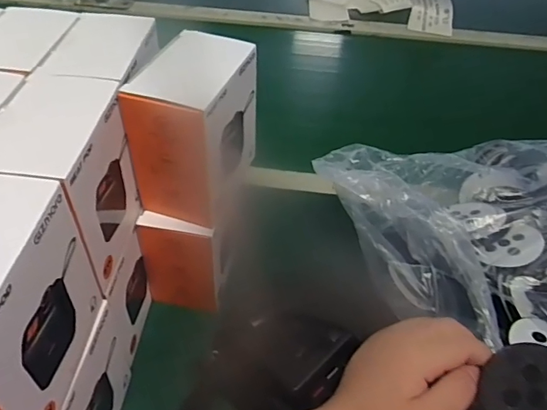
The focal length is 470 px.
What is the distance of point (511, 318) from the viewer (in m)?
0.400

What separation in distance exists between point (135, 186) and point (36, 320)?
15.0 centimetres

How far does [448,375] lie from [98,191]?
0.811ft

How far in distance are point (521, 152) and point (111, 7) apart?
770 millimetres

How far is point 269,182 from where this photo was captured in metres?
0.581

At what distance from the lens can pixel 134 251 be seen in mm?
381

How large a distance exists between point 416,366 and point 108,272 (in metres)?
0.211

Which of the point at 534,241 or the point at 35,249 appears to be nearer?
the point at 35,249

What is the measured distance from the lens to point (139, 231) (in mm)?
377

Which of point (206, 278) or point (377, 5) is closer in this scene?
point (206, 278)

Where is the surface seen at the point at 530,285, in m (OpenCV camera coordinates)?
(0.216, 0.067, 0.409)

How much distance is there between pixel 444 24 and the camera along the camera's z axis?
0.887m

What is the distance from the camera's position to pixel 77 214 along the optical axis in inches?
10.50

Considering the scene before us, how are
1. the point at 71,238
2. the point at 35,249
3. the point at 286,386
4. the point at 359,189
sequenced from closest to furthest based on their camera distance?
1. the point at 35,249
2. the point at 71,238
3. the point at 286,386
4. the point at 359,189

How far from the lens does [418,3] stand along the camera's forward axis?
0.916 meters

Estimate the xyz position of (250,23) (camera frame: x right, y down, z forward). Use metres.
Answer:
(-0.045, -0.354, 0.888)

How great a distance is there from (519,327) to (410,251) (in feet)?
0.335

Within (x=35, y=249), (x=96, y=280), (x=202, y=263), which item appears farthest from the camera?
(x=202, y=263)

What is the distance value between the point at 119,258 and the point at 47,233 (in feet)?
0.376

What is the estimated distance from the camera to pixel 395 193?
1.369 ft

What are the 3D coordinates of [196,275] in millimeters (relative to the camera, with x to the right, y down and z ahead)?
(-66, 59, 406)

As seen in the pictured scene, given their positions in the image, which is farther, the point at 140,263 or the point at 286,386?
the point at 140,263

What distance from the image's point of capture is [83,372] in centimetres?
29.6
